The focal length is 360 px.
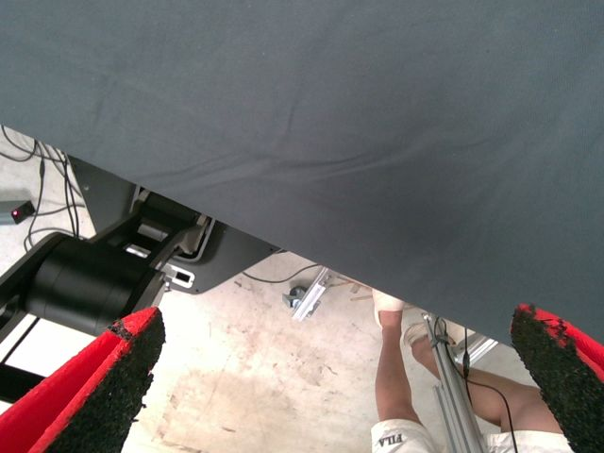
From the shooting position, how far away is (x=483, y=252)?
300 millimetres

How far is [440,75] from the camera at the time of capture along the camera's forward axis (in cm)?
24.0

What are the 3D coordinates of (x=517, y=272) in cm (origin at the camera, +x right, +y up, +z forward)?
(18.0, -4.3, 30.8)

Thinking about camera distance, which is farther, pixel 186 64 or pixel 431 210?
pixel 431 210

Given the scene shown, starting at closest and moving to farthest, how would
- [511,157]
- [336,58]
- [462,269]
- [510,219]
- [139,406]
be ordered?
[139,406], [336,58], [511,157], [510,219], [462,269]

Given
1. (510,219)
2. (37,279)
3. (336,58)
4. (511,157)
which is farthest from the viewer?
(37,279)

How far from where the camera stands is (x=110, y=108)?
0.257 meters

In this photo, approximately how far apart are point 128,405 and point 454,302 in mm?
299

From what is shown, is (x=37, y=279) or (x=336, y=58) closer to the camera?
(x=336, y=58)

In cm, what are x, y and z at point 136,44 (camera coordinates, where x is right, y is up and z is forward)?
(-11.4, 11.8, 23.9)

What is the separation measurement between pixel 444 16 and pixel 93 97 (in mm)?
242

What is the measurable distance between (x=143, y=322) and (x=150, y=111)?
215mm

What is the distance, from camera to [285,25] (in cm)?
23.2

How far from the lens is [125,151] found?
26.9 centimetres

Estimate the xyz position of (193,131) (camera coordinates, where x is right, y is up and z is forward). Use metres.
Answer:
(-0.083, 0.066, 0.265)

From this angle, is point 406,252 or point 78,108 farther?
point 406,252

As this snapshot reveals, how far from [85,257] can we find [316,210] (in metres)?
0.232

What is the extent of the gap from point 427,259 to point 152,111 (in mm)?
244

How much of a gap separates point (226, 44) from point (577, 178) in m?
0.272

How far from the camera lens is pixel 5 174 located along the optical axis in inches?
43.42

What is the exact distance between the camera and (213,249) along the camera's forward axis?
2.186ft

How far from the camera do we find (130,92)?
253 millimetres

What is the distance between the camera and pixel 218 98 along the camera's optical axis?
0.254m
